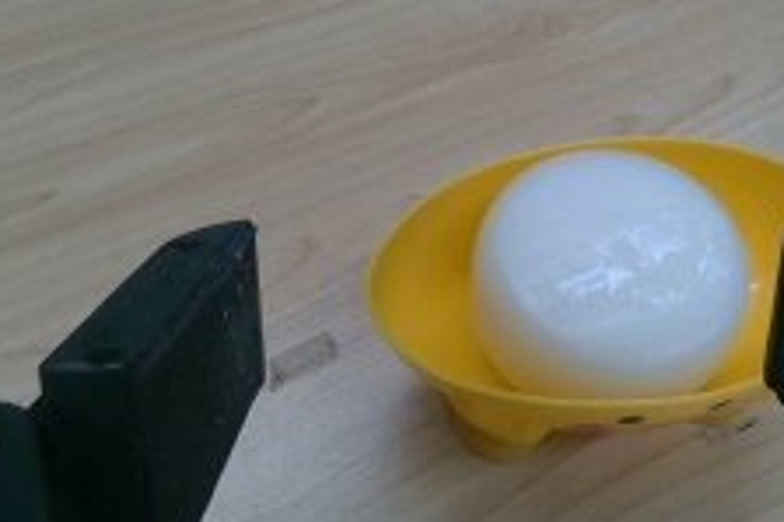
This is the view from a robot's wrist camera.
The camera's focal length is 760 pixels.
What sign is the white ball's horizontal offset from centre if rightward counts as positive, positive or negative?
=> positive
Placing a thin print of this photo face up on a lightbox and looking down, which side would the yellow bowl near column 771, row 197 appear on: right or left?
=> right
